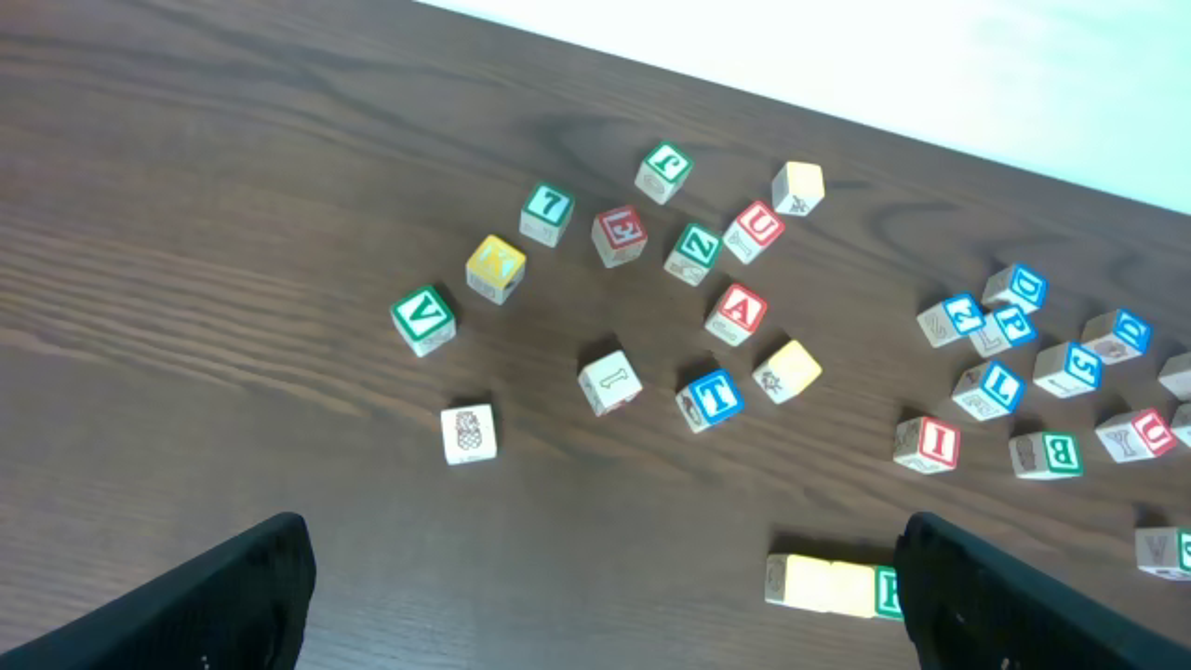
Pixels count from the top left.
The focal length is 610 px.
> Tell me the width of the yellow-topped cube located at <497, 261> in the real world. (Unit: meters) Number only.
0.035
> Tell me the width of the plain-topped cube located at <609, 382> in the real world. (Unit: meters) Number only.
0.036
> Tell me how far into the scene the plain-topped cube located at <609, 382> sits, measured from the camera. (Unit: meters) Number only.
0.395
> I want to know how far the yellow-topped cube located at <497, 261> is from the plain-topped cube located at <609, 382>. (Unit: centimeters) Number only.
11.1
